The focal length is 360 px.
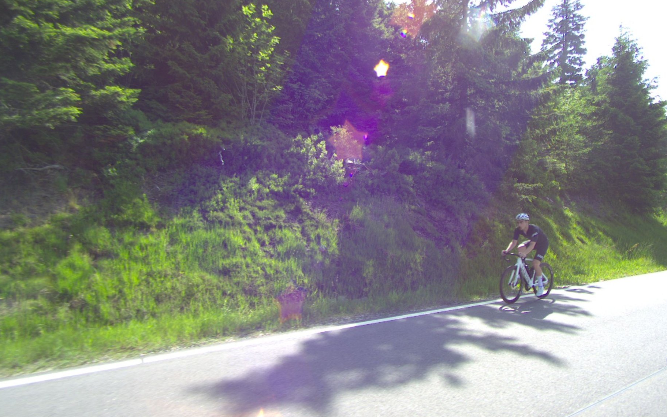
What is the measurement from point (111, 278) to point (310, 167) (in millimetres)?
5722

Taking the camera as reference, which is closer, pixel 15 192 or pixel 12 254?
pixel 12 254

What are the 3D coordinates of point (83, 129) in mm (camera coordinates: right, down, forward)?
(-5404, -1637, 7839)

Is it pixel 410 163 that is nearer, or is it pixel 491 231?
pixel 491 231

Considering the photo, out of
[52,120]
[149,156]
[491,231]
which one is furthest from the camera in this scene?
[491,231]

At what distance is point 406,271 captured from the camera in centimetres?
871

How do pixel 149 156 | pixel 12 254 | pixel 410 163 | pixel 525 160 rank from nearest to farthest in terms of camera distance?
1. pixel 12 254
2. pixel 149 156
3. pixel 410 163
4. pixel 525 160

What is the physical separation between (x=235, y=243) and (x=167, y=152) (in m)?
2.91

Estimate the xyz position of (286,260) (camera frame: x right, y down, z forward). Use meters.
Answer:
(-1.01, 1.07, 7.67)

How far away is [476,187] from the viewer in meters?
12.8

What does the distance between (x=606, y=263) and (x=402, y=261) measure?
788 cm

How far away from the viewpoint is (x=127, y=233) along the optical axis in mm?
6815

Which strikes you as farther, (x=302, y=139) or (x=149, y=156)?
(x=302, y=139)

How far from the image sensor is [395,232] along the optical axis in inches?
383

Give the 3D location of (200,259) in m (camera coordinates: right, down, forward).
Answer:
(-2.56, 0.94, 6.92)

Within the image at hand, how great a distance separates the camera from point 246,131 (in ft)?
34.8

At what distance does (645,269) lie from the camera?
1112 cm

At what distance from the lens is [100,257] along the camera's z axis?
6.26m

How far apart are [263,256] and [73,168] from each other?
428 centimetres

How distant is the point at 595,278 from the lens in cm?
901

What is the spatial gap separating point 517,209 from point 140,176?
13.0 metres

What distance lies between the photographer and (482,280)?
813 cm

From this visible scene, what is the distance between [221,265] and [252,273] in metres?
0.61
